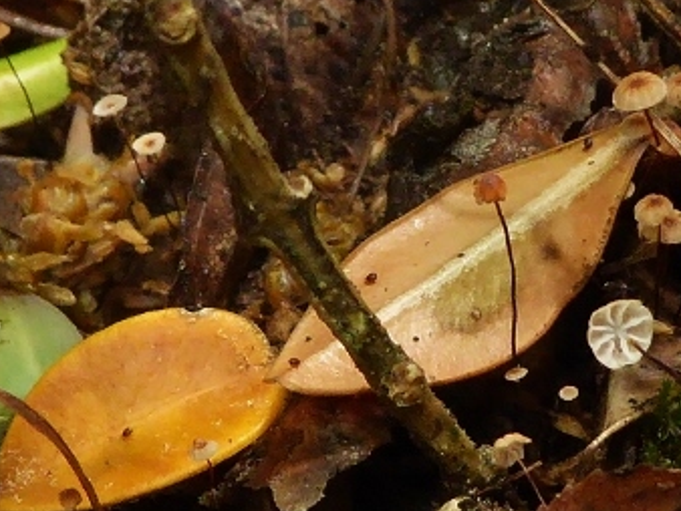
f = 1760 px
### Set the gripper width for the decaying leaf near (472, 266): how wide is it?
0.011 meters.

### What's the z-distance of the decaying leaf near (472, 266) from the camera?
0.114 meters.

### The length of the decaying leaf near (472, 266) is what?
0.028 meters.

